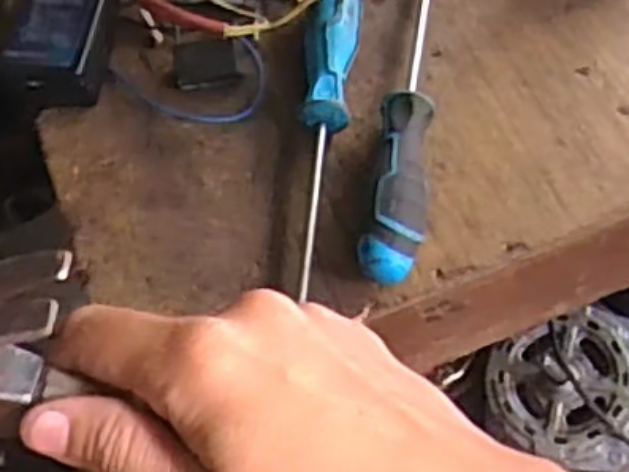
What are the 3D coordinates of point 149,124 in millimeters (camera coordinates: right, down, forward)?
(-97, -66, 535)

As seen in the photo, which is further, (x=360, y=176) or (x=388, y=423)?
(x=360, y=176)

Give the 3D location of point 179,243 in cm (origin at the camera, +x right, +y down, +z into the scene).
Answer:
(-7.2, 0.4, 49.1)

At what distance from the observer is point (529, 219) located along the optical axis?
0.47 meters

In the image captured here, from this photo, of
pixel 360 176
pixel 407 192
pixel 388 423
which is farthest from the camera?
pixel 360 176

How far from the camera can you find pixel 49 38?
1.725 feet

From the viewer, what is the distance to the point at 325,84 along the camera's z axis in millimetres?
504

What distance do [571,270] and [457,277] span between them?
0.09 m

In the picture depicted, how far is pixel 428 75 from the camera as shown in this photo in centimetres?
52.7

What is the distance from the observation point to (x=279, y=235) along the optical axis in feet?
1.59

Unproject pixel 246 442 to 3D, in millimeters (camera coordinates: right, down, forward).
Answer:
(-16, 50, 221)

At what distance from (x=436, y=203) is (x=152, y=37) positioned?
210 mm

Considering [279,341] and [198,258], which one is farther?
[198,258]

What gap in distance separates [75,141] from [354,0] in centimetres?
18.2

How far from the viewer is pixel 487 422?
677 mm

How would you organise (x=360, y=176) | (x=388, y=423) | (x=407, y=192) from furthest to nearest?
(x=360, y=176), (x=407, y=192), (x=388, y=423)

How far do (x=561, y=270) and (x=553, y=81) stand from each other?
111 millimetres

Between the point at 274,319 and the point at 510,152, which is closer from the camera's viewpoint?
the point at 274,319

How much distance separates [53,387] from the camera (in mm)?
254

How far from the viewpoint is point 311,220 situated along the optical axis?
1.543 feet

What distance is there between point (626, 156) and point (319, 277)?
0.18 metres

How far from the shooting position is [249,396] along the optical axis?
22.5 cm

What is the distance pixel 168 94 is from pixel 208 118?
0.100 ft
